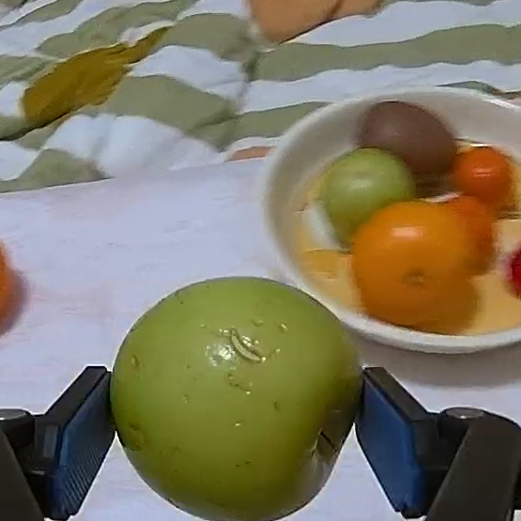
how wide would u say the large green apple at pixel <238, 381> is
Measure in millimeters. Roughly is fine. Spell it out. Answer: forty-six millimetres
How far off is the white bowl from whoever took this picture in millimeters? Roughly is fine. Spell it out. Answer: four hundred twenty-two millimetres
